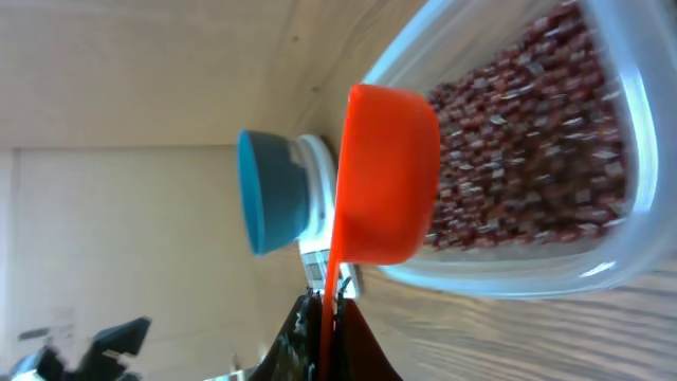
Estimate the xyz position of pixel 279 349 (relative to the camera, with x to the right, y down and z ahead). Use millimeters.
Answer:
(-11, 30, 64)

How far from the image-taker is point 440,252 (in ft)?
0.628

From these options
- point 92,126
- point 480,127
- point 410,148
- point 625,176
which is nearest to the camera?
point 410,148

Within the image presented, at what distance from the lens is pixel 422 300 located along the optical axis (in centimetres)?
29.1

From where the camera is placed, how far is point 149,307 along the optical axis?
1.031m

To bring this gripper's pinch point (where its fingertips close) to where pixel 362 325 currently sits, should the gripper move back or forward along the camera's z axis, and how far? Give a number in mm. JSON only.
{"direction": "back", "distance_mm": 20}

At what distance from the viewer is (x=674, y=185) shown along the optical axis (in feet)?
0.265

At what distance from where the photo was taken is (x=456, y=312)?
0.253 m

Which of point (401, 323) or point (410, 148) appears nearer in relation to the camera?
point (410, 148)

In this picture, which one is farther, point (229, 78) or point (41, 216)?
point (41, 216)

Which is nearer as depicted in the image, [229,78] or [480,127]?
[480,127]

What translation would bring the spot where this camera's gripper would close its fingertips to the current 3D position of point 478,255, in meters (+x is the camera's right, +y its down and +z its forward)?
(0.071, -0.002, 0.074)

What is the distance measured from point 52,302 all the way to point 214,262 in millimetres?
427

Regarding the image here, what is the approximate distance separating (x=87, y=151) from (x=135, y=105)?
36.7 cm

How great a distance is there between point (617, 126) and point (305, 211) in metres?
0.330

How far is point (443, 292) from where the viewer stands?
26.3cm

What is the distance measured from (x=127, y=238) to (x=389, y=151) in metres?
1.142

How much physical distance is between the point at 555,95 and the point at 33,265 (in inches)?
47.94

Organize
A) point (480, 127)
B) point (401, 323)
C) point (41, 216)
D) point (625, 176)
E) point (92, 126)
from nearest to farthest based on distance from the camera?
point (625, 176)
point (480, 127)
point (401, 323)
point (92, 126)
point (41, 216)

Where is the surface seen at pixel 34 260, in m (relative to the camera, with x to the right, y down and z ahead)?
(-0.814, 0.194, 0.918)

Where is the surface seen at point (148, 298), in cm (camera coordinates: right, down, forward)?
(-56.7, 33.3, 103.2)

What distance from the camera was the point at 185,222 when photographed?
1.098 m

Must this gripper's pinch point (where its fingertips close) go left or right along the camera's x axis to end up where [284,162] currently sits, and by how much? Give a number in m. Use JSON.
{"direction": "left", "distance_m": 0.059}

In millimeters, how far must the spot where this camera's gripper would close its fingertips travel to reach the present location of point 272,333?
962

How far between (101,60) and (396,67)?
24.36 inches

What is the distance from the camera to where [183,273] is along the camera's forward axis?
108.3cm

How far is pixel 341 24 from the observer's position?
1.252ft
